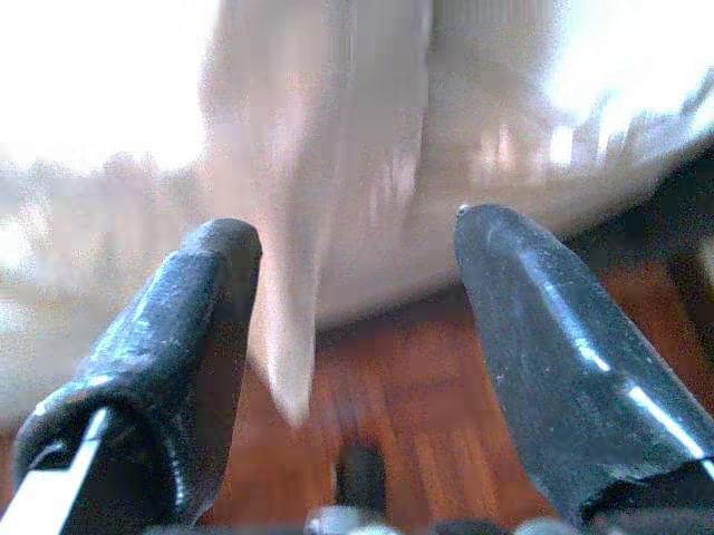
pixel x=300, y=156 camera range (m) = 0.146
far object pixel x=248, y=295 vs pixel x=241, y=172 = pixel x=241, y=172
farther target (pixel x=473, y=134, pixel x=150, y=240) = pixel x=473, y=134
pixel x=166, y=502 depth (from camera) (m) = 0.060
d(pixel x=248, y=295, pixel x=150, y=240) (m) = 0.111
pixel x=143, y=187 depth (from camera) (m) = 0.150
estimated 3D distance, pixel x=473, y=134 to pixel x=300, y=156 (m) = 0.122
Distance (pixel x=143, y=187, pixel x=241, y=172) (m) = 0.037
